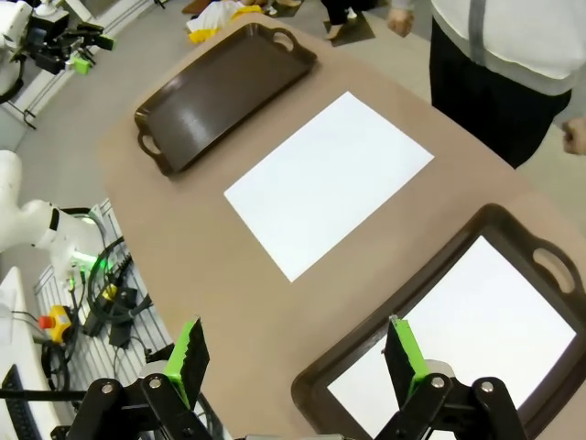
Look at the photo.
If you measured straight from the point at 403,248 to the point at 120,47 with a ruler, what would you get, in cm? Tell me briefly. The distance from the point at 403,248 to the point at 120,47 is 363.2 centimetres.
I need to know: is the point at 350,23 nearer the camera than the point at 169,258 is? No.
What's the camera's distance to the point at 120,47, in cm? Tell me briefly. The depth of the point at 120,47 is 276.4 centimetres.
Less than 100 centimetres from the camera: is that where the point at 403,248 is? Yes.
I need to know if the point at 359,229 is closer than 30 centimetres to the camera. No.
